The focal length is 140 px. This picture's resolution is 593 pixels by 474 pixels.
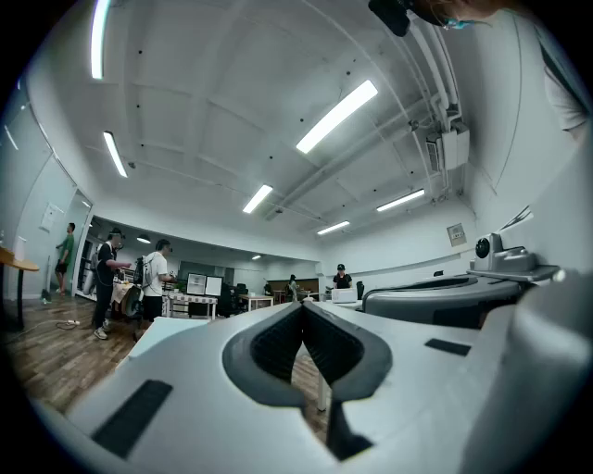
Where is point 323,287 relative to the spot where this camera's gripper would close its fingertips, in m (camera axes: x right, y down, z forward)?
(1.111, 2.235, 5.626)

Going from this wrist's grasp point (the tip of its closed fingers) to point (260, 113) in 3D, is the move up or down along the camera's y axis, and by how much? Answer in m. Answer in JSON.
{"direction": "up", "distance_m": 2.053}

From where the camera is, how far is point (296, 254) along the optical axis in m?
5.376

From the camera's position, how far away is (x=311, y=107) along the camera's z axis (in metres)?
1.756

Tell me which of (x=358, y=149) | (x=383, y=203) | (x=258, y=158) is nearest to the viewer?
(x=358, y=149)

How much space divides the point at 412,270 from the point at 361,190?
284.8cm

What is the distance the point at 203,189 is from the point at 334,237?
16.706ft

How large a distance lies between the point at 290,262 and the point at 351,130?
5.695 meters

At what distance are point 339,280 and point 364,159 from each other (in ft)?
8.793

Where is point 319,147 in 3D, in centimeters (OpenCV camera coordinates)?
(41.3, -167.8, 242.9)

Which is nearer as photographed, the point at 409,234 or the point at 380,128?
the point at 380,128

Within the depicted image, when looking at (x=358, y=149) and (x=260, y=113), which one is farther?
(x=358, y=149)

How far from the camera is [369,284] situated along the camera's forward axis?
4.343m

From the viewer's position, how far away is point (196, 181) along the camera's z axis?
10.699 feet

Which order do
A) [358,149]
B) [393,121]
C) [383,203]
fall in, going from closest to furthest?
1. [393,121]
2. [358,149]
3. [383,203]

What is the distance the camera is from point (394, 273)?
3.804 m

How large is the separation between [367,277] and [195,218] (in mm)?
5725

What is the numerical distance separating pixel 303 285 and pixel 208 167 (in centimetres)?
596.3

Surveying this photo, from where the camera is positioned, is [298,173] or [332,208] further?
[332,208]

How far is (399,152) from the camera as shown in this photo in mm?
2220

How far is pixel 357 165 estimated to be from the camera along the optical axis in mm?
2731

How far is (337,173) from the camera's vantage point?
278.2cm

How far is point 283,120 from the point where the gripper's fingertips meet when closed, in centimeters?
273.1

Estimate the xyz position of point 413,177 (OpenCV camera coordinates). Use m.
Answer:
(2.886, -1.427, 2.751)

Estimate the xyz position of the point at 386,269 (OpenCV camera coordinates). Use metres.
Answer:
(2.883, 1.153, 4.014)

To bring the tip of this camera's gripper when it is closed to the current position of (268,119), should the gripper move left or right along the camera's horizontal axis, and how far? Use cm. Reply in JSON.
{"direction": "left", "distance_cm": 50.8}

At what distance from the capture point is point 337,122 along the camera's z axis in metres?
1.360
